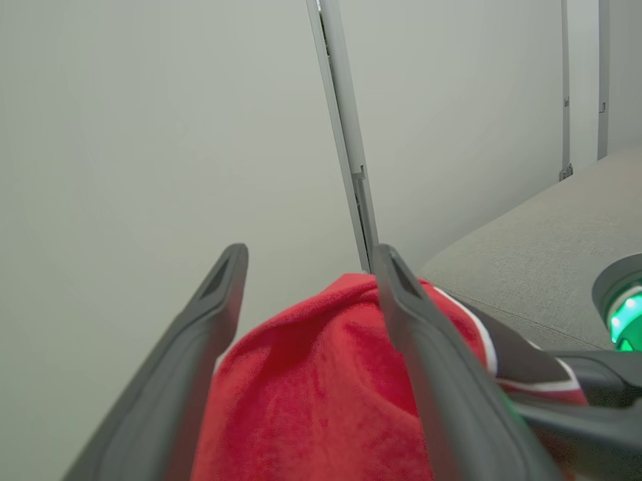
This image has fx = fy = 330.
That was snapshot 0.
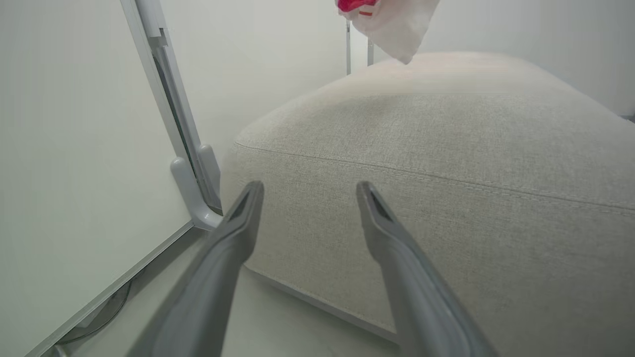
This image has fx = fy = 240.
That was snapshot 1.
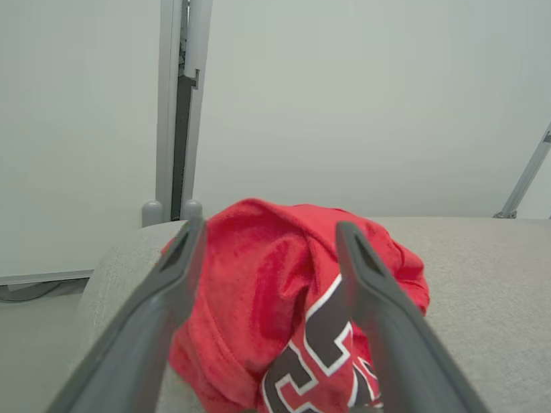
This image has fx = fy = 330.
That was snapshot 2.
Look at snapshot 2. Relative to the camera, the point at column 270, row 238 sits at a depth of 20.1 centimetres.
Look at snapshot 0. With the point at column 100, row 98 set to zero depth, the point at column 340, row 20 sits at 19.2 centimetres.
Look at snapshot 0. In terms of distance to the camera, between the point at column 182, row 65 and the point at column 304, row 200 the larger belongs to the point at column 304, row 200.
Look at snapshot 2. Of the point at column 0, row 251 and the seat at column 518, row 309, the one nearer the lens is the seat at column 518, row 309.
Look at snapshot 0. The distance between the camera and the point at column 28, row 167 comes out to 45.3 centimetres.
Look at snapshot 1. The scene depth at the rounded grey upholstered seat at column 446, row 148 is 24.1 centimetres.
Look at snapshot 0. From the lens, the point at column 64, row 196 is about 48.4 centimetres away.
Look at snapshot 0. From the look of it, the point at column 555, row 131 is 128.8 centimetres from the camera.
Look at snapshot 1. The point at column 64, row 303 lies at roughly 38.4 centimetres from the camera.
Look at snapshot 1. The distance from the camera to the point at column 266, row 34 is 76.4 centimetres.
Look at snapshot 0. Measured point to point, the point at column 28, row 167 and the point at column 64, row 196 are 5.9 centimetres apart.
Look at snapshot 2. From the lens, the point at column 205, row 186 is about 69.1 centimetres away.
